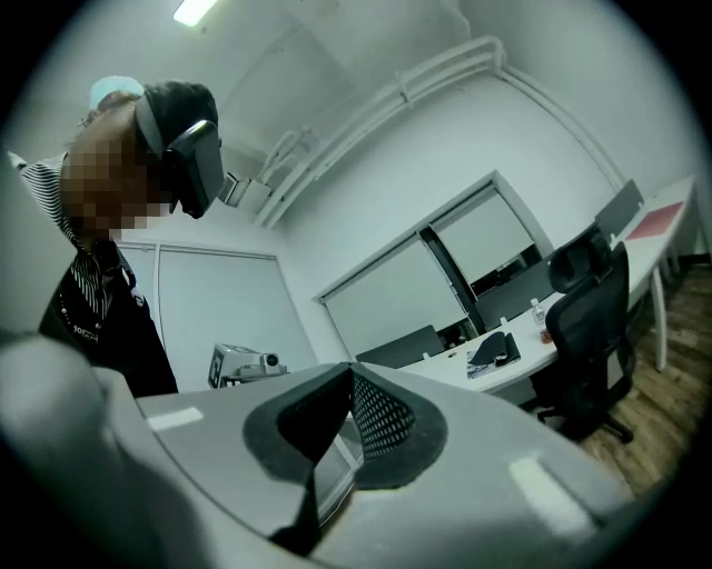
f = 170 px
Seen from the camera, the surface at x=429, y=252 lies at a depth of 131.8 centimeters.
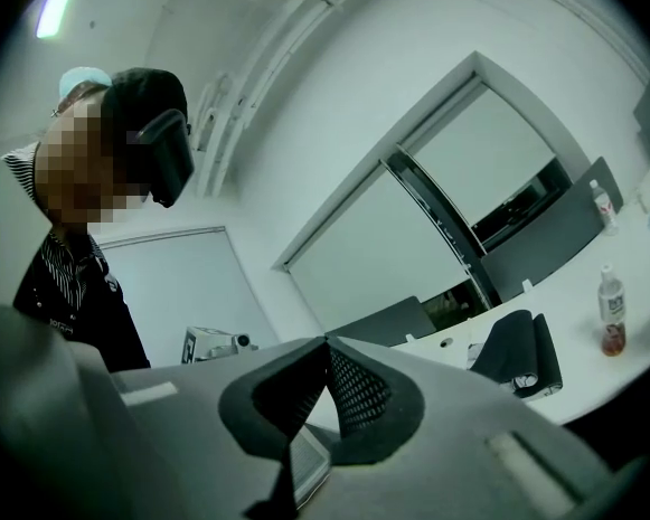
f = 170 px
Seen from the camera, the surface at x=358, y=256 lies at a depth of 107.7 centimeters.
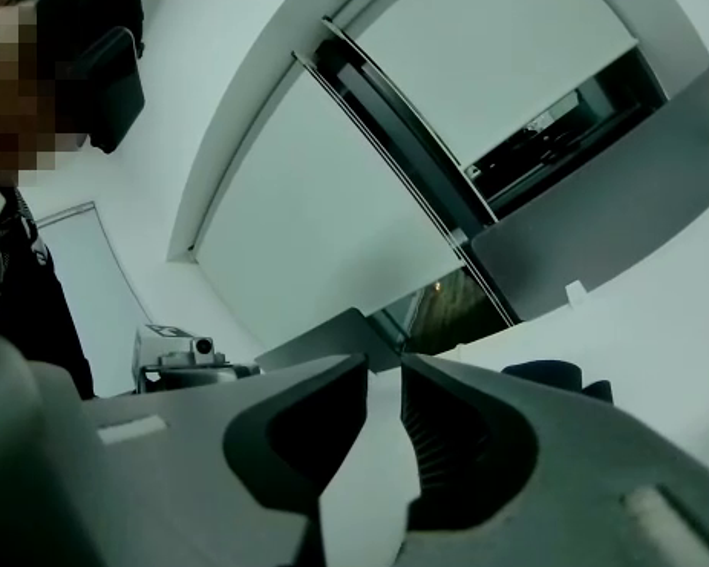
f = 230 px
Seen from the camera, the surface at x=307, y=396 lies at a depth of 7.5 centimeters.
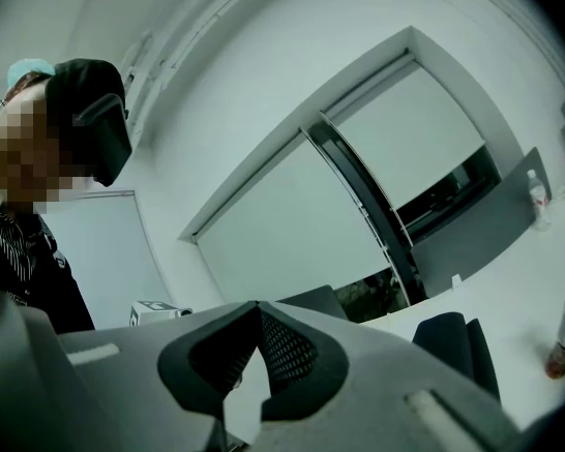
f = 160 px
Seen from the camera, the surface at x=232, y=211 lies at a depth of 100.5 centimeters.
